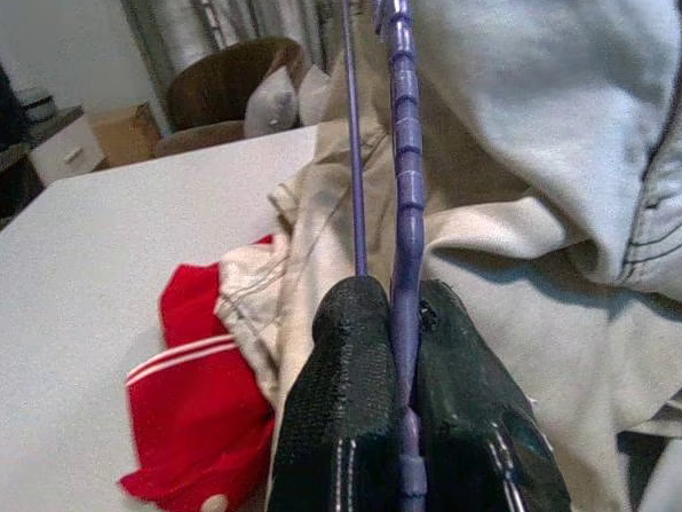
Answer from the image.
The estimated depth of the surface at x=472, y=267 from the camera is 14 cm.
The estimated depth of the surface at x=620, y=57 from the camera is 12 cm.
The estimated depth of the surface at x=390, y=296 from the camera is 8 cm.
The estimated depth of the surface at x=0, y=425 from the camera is 30 cm.
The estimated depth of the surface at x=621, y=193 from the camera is 13 cm.
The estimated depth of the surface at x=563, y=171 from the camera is 13 cm.
